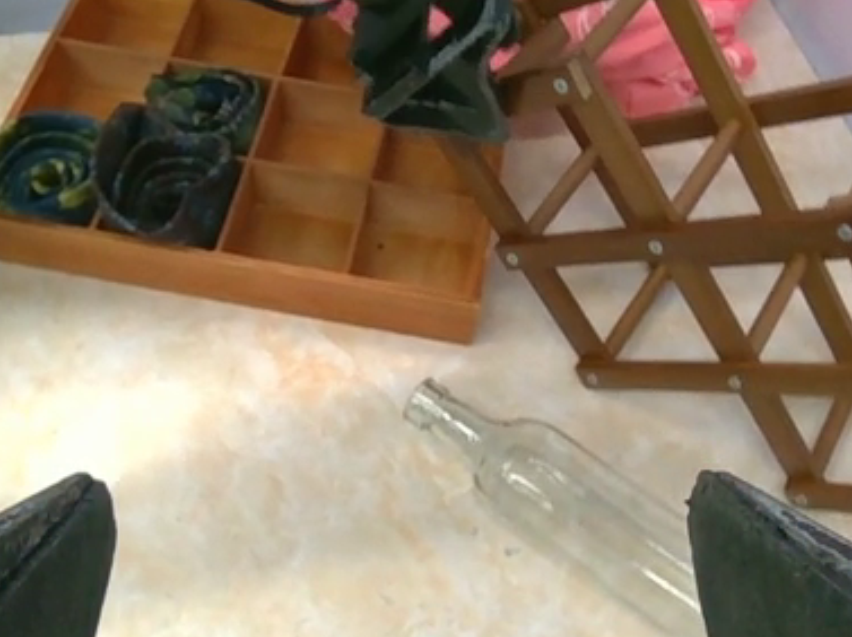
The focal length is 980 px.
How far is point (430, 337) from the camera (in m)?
0.670
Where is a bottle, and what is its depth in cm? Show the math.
Position in the image: (590, 518)
Edges: (545, 552), (608, 466)
Size in the image = √((608 − 545)² + (552 − 466)²) = 107 px
Actual size ≈ 6.7 cm
Depth = focal length × actual size ÷ size in the image = 980 × 6.7 ÷ 107 = 61.4 cm
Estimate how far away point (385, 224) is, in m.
0.707
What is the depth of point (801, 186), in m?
0.781
